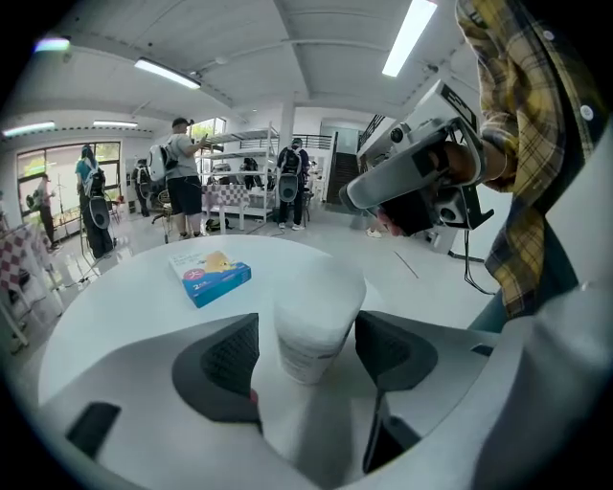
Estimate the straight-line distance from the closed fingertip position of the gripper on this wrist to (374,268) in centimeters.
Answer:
169.0

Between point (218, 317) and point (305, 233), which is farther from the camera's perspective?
point (305, 233)

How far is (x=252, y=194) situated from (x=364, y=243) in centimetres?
236.0

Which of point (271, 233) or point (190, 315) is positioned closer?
point (190, 315)

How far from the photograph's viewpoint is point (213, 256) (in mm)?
219

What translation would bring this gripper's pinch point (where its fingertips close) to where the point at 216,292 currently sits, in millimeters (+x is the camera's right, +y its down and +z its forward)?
(-124, 8, 53)

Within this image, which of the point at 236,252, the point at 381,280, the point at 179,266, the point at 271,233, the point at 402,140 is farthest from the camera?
the point at 271,233

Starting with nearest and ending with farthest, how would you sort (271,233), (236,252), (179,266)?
(179,266)
(236,252)
(271,233)

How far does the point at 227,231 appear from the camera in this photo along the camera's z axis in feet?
7.410

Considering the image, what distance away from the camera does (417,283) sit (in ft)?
4.402

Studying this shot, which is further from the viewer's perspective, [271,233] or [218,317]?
[271,233]

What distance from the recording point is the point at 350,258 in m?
1.779

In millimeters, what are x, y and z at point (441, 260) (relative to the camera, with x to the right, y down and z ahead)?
(2266, 276, 1936)

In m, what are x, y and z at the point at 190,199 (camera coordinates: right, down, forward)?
(-1.423, -0.549, 1.436)

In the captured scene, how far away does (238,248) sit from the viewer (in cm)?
30.4

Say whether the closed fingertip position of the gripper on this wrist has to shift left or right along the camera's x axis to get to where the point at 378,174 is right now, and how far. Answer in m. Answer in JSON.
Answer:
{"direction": "right", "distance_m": 0.045}

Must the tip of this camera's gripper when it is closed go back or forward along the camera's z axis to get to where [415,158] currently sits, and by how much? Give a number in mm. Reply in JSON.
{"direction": "back", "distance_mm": 22}

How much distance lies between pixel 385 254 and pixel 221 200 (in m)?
2.369

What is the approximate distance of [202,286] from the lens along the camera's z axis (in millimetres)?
151

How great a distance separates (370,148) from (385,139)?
140.1 cm

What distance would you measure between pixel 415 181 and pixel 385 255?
2160mm

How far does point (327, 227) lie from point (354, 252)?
3.649 ft

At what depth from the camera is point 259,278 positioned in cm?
22.2

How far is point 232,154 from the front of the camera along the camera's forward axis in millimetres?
2578

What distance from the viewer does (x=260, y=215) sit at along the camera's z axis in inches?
123.17

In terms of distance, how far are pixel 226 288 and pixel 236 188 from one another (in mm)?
2162

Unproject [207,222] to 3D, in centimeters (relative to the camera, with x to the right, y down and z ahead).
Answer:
(-177.5, -39.3, 226.1)
